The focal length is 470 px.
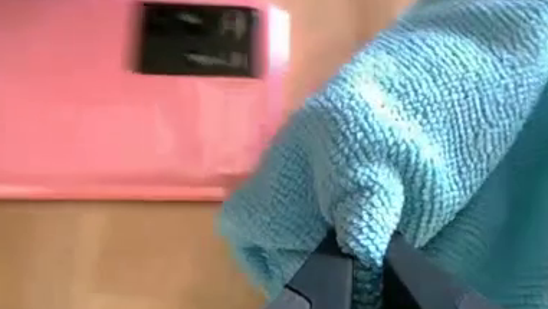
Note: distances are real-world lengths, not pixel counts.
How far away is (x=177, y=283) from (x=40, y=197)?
5.2cm

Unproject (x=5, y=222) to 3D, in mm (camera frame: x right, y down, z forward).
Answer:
(-83, 21, 153)

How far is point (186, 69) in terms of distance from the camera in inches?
6.71

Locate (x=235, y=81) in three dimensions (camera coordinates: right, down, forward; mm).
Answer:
(-13, -26, 169)

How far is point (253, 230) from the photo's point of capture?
110 millimetres

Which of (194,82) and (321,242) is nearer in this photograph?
(321,242)

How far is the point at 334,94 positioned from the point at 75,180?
97mm

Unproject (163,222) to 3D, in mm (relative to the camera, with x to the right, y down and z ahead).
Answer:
(-35, 22, 154)

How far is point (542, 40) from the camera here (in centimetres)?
11.0

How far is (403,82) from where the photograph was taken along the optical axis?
4.15 inches

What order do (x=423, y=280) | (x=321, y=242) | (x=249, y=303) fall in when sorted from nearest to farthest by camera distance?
(x=423, y=280) < (x=321, y=242) < (x=249, y=303)

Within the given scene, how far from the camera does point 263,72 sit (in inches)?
6.72

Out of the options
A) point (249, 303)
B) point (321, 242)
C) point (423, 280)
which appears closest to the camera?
point (423, 280)

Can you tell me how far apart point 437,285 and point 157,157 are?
0.365 feet

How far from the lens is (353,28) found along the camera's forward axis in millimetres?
177

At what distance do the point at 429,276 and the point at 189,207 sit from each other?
0.10 metres

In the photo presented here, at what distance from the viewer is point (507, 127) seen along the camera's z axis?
0.11 metres

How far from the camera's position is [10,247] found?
151 mm

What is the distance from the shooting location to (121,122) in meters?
0.16

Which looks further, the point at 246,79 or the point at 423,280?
the point at 246,79

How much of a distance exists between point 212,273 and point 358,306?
76 mm

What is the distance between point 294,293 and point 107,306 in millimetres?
95

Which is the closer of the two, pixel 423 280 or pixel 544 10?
pixel 423 280
